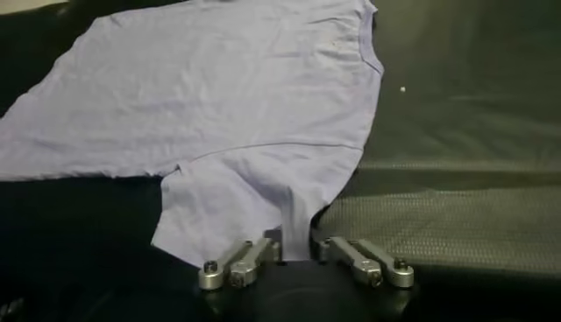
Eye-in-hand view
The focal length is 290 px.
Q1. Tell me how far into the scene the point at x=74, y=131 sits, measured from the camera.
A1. 396 mm

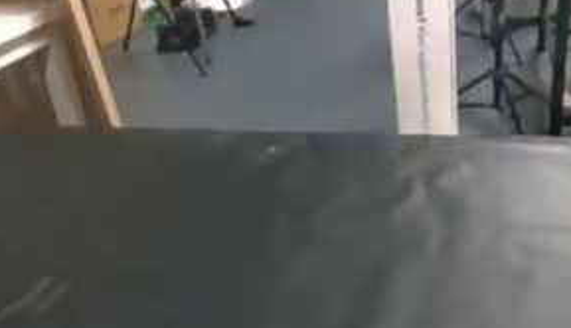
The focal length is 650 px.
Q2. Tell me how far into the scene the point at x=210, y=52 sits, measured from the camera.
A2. 3853 mm

